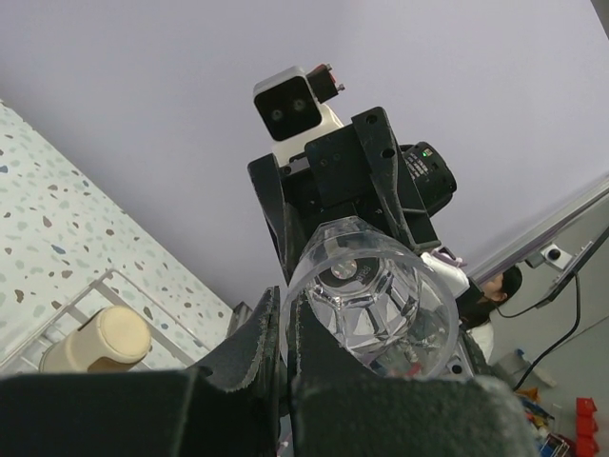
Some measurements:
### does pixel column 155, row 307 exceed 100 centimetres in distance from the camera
No

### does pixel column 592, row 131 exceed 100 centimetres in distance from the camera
No

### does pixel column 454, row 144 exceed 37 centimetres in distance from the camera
Yes

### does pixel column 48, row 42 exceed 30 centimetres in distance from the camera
Yes

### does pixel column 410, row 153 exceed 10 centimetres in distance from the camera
Yes

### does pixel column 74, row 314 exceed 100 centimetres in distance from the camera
No

